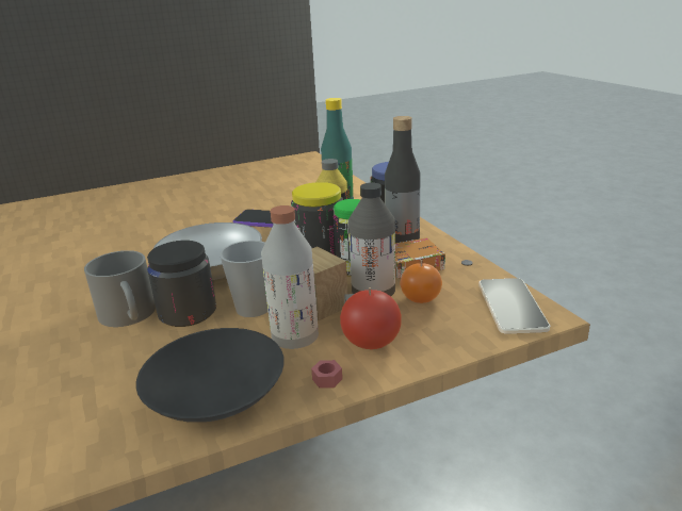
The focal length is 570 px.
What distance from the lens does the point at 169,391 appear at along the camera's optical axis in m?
0.682

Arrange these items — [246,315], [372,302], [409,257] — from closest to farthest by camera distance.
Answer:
[372,302], [246,315], [409,257]

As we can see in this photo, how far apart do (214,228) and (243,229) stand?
0.057m

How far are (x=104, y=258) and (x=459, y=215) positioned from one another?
220.4 cm

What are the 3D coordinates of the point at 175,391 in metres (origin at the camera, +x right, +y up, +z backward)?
(-0.198, -0.162, -0.686)

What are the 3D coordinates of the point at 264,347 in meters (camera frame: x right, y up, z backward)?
(-0.096, -0.116, -0.720)

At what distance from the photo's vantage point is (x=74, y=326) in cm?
83.9

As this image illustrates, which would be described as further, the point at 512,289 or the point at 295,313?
the point at 512,289

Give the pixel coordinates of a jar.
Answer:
[181, 283]

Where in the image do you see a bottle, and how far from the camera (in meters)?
(403, 183), 0.935 meters

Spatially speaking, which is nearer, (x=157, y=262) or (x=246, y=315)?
(x=157, y=262)

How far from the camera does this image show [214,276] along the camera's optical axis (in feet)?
2.964

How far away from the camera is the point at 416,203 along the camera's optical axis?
0.960 meters

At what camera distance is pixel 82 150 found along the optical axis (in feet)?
4.475

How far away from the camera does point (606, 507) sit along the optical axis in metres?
1.288

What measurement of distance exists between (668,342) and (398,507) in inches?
42.82

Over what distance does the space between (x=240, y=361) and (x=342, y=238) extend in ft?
0.884

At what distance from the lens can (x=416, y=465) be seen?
1.423 m

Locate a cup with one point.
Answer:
[245, 277]

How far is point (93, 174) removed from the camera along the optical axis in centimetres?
139.4
